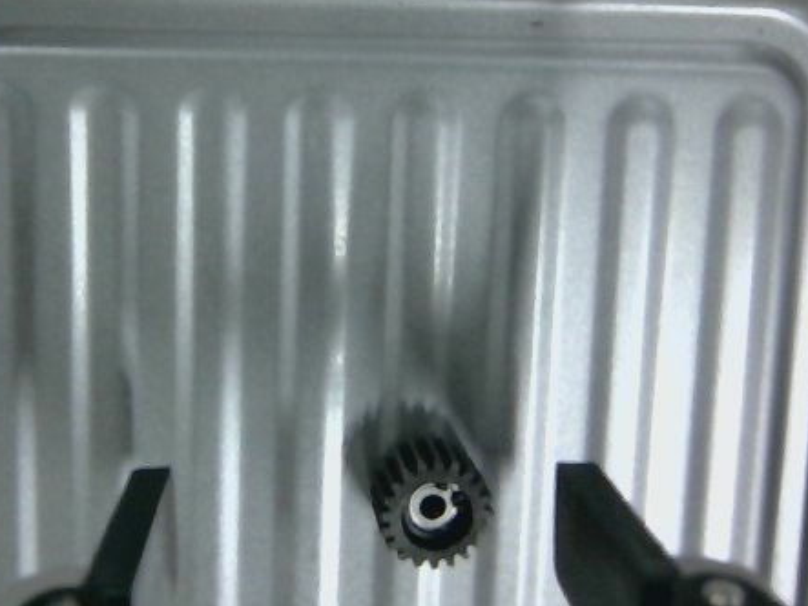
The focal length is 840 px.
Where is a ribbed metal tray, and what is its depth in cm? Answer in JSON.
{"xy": [192, 201], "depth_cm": 16.0}
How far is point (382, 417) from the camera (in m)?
0.164
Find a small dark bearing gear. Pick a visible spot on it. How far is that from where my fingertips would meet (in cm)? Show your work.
Where the fingertips would meet: at (363, 508), depth ≈ 16.0 cm
Small dark bearing gear: at (431, 497), depth ≈ 15.8 cm
Ahead = object depth - fingertip depth = 15.8 - 16.0 = -0.2 cm
Right of the fingertips ≈ 1.3 cm
Down from the fingertips ≈ -0.3 cm
Distance = √(ahead² + right² + down²) = √((-0.2)² + 1.3² + (-0.3)²) = 1.3 cm
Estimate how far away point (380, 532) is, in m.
0.156
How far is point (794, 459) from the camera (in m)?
0.166
